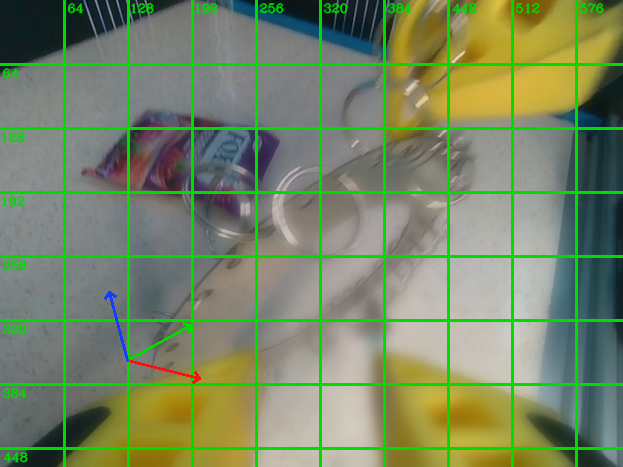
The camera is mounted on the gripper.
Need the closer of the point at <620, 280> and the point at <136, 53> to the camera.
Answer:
I'd say the point at <620, 280>.
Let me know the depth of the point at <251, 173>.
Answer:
Close to 375 mm.
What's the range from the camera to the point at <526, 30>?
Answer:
Roughly 69 mm.
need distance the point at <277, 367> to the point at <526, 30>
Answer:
About 257 mm apart.
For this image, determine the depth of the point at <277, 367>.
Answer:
Looks like 278 mm.
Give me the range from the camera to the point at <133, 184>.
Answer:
Approximately 366 mm.
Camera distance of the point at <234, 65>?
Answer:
567 mm from the camera.
